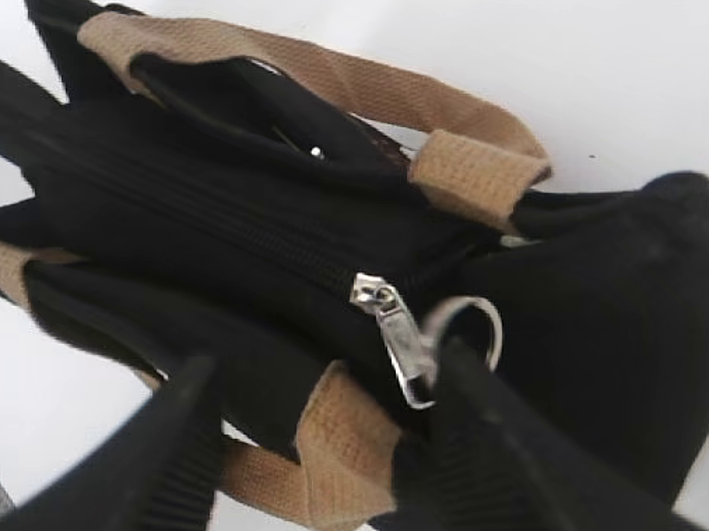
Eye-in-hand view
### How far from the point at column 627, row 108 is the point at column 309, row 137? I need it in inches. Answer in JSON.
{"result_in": 7}

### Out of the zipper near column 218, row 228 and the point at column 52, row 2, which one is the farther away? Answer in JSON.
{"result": "point at column 52, row 2"}

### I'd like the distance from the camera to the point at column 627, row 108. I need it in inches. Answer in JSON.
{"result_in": 12}

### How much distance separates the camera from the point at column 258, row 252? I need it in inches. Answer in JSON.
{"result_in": 7}

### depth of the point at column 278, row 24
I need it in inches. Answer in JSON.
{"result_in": 16}

